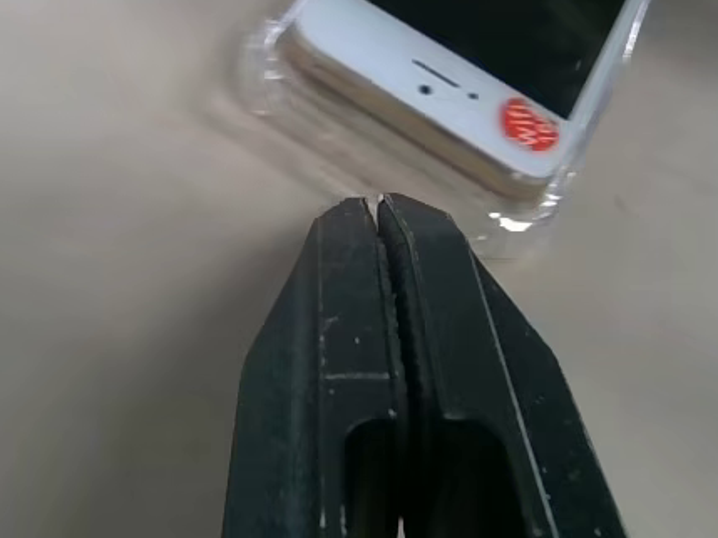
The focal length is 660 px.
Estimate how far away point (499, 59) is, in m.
0.119
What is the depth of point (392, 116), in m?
0.113
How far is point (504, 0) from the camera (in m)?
0.126
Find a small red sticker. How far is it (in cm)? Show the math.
Pixel: (529, 123)
Endpoints: (500, 107), (552, 147)
Size in the image = sqrt((552 - 500)**2 + (147 - 107)**2) = 66 px
True size ~ 1.1 cm
Depth = focal length * true size / size in the image = 660 * 1.1 / 66 = 11.0 cm
